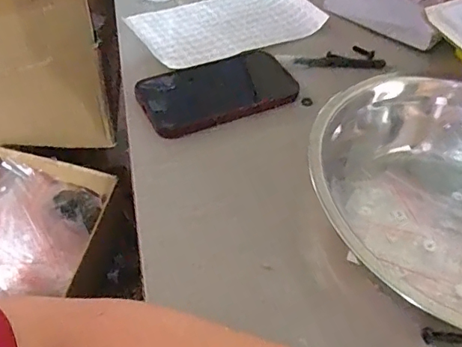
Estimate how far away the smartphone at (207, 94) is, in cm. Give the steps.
Edges: (144, 114), (288, 72)
Actual size across the view ≈ 15.8 cm
Apparent size = √((288 − 144)² + (114 − 72)²) = 150 px
Focal length ≈ 490 px
Distance = focal length × actual size / apparent size = 490 × 15.8 / 150 = 51.6 cm
